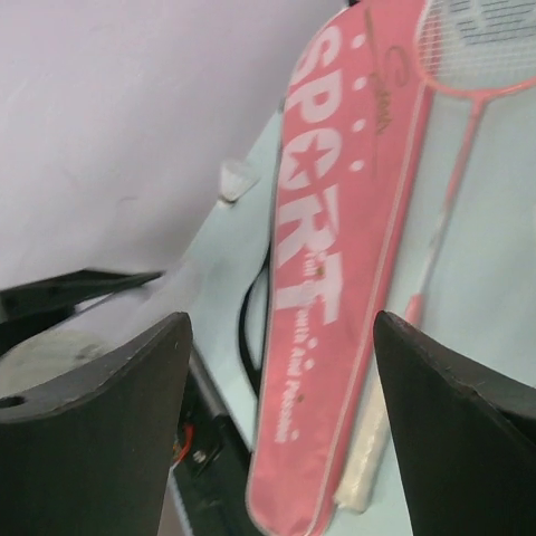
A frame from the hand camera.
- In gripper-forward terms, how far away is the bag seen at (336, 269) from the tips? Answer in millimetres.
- 240 mm.
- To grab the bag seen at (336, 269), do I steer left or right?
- Right.
